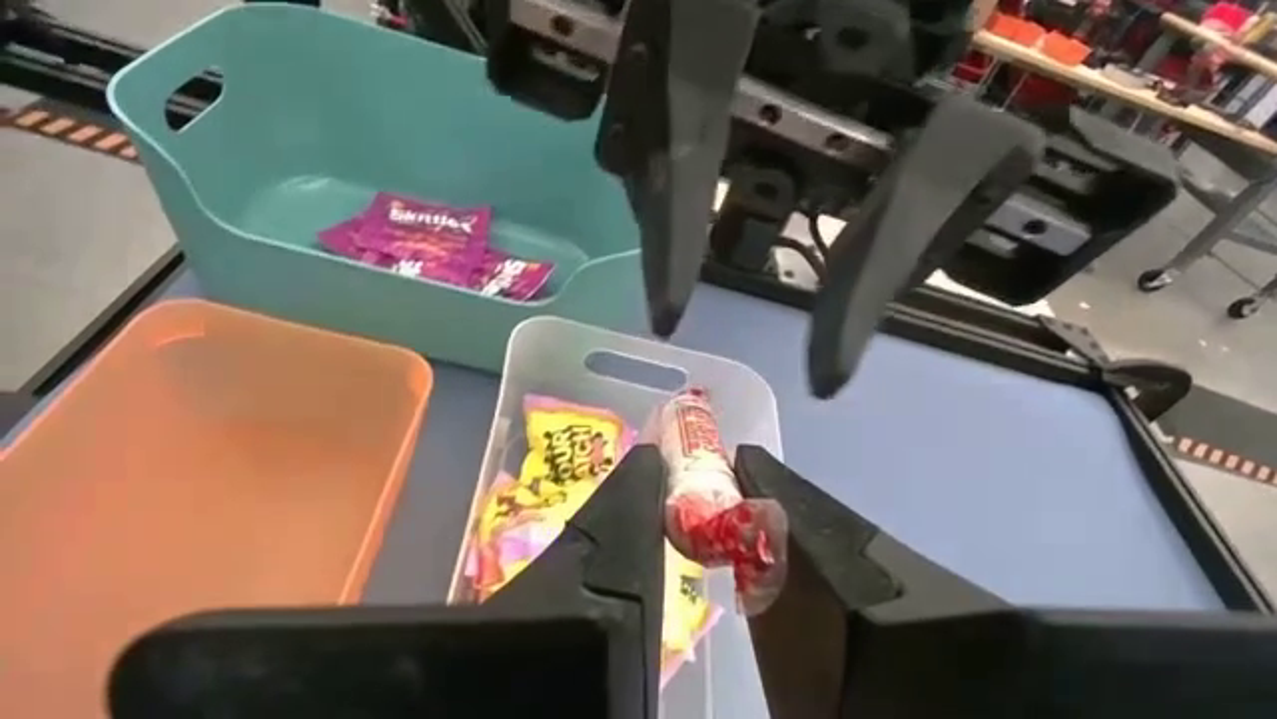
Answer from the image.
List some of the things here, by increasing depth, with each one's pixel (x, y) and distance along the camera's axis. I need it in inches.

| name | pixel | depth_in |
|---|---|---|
| yellow candy bag | [515, 524] | 10.9 |
| orange plastic bin | [212, 454] | 12.2 |
| yellow candy bag | [569, 444] | 13.5 |
| clear plastic bin | [567, 360] | 13.5 |
| teal plastic basket | [256, 128] | 16.1 |
| purple Skittles bag | [499, 272] | 17.5 |
| purple Skittles bag | [402, 228] | 17.8 |

